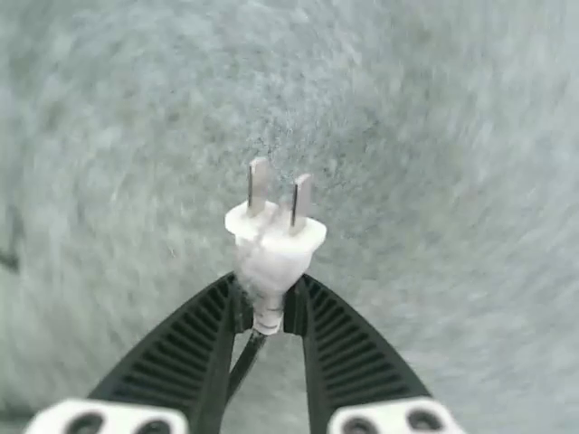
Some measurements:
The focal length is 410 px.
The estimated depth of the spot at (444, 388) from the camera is 269 millimeters.
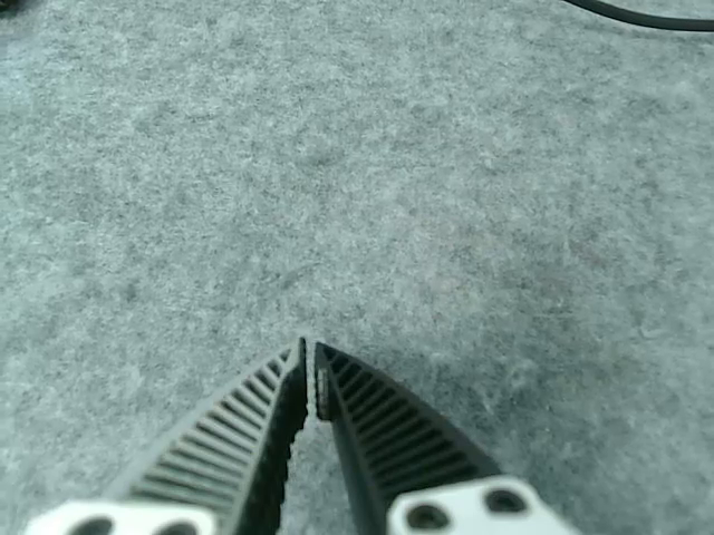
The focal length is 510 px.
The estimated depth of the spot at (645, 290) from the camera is 161 millimeters.
